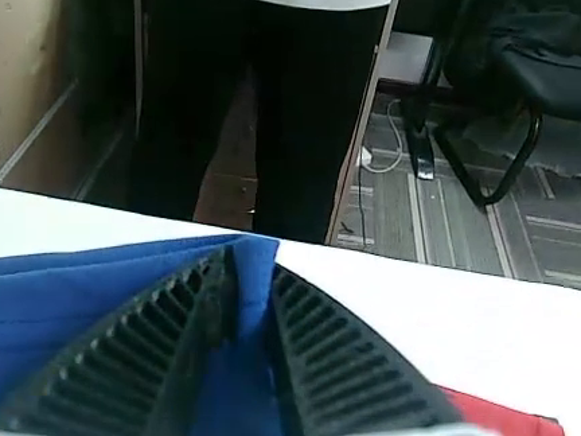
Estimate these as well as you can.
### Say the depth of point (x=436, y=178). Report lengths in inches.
roughly 76.0 in

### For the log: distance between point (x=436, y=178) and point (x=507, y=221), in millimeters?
roughly 253 mm

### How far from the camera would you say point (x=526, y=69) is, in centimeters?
roughly 171.7 cm

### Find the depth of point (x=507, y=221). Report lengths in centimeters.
roughly 181.1 cm

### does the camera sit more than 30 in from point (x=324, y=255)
no

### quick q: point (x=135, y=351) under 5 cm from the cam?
no

